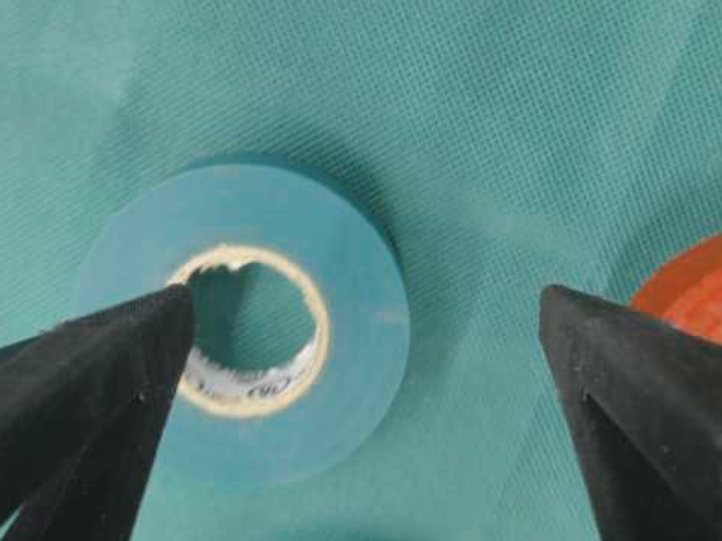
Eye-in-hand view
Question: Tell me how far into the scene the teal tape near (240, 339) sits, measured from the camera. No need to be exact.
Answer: 225 millimeters.

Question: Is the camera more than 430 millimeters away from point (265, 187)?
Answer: No.

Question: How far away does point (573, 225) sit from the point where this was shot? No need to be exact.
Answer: 218 millimeters.

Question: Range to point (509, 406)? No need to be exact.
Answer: 228 millimeters.

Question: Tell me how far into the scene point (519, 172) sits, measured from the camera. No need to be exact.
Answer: 215 millimeters.

